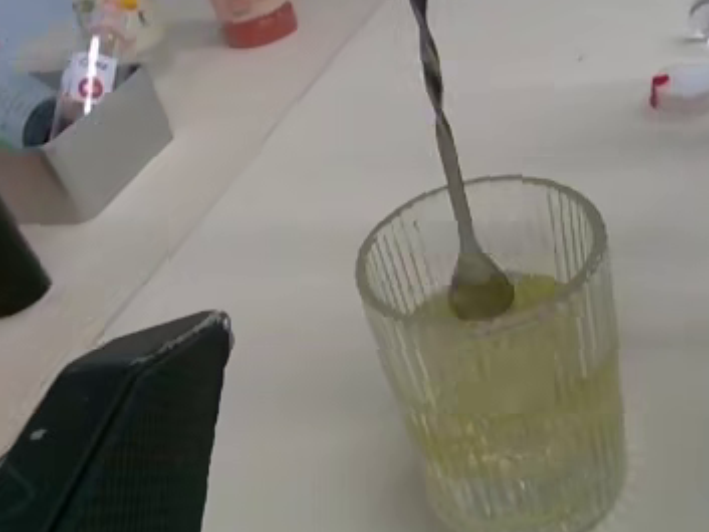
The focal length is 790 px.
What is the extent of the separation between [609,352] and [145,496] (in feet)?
0.561

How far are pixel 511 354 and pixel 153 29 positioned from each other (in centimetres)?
52.3

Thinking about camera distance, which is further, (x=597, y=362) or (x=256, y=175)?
(x=256, y=175)

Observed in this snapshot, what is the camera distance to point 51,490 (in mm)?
65

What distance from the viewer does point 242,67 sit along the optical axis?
2.043 ft

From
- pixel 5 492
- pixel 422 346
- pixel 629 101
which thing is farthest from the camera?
pixel 629 101

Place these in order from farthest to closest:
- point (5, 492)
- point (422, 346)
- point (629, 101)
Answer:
1. point (629, 101)
2. point (422, 346)
3. point (5, 492)

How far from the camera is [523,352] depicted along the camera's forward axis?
198 mm

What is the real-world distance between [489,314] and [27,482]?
0.186m

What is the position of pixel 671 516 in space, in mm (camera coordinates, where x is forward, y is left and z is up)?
(233, -96, -76)

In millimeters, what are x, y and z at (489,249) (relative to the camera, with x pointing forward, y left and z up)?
(245, -42, 5)

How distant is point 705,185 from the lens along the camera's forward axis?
1.161 feet

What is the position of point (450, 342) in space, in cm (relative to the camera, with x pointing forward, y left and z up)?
(19.7, -2.4, -1.9)

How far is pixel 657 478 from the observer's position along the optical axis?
0.244 meters

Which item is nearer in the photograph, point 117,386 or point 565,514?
point 117,386

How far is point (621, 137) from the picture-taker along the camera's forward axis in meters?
0.403

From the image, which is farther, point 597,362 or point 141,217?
point 141,217

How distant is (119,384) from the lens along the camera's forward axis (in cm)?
7.6

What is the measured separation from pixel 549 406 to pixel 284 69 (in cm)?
44.7

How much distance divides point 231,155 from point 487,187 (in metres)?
0.299

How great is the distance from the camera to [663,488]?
0.790ft

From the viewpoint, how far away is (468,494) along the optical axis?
23.2 cm

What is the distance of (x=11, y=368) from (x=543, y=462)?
274mm
